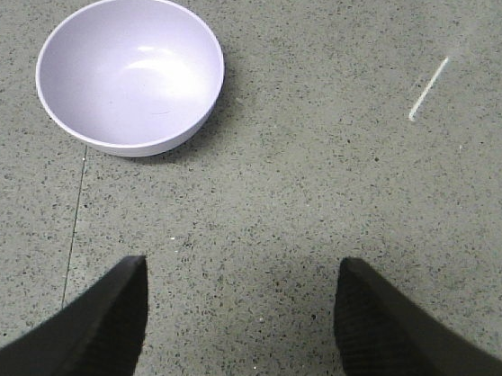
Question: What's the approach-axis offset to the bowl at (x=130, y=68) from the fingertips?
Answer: 28.1 centimetres.

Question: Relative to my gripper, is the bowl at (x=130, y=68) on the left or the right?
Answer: Left.

